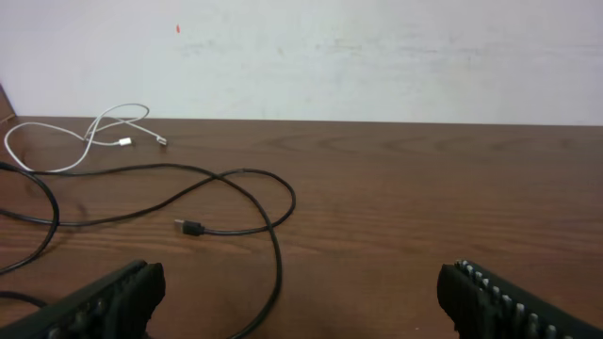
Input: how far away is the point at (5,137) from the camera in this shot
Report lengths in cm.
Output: 51.8 cm
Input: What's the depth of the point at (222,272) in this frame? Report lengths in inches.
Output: 11.6 in
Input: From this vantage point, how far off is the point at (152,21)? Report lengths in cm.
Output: 52.2 cm
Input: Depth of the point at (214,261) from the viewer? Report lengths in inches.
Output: 12.1 in
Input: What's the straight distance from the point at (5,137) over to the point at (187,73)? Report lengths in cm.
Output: 32.3 cm
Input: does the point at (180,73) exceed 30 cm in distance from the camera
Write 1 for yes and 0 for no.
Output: 1
